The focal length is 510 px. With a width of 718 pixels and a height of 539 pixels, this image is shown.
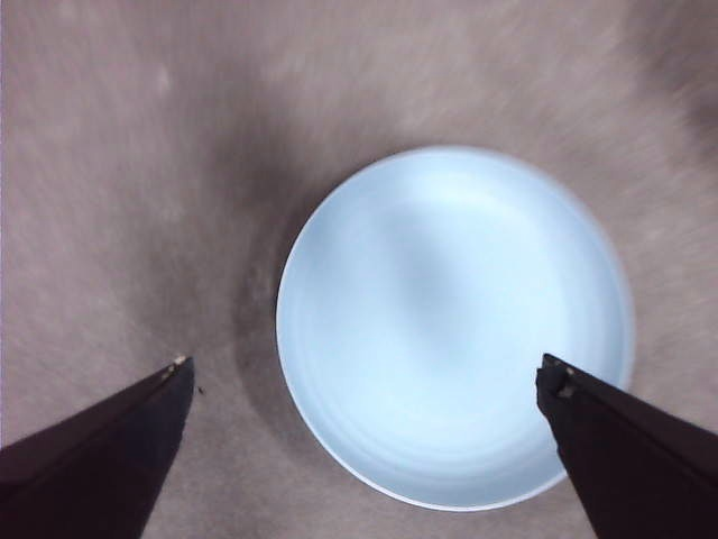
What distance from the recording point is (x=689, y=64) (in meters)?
0.374

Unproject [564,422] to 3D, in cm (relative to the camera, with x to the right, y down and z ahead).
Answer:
(4.5, 3.5, 11.8)

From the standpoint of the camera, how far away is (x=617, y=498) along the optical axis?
0.326ft

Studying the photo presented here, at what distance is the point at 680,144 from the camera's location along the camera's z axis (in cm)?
35.6

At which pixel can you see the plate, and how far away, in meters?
[454,325], 0.312 meters

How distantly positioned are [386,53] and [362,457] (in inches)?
10.64

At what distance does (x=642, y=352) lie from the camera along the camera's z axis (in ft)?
1.046

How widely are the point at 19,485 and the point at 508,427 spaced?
267 millimetres

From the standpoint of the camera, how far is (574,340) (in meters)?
0.310

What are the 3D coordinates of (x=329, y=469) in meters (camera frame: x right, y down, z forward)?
(-0.022, 0.114, 0.291)

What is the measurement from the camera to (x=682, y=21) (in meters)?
0.383

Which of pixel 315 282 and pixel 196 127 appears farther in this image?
pixel 196 127

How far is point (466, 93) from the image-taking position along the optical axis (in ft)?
1.176

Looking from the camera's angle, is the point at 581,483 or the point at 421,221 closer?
the point at 581,483

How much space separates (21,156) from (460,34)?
1.007ft

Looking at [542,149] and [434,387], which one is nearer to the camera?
[434,387]

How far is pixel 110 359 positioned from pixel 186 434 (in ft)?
0.205

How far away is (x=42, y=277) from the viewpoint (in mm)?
307
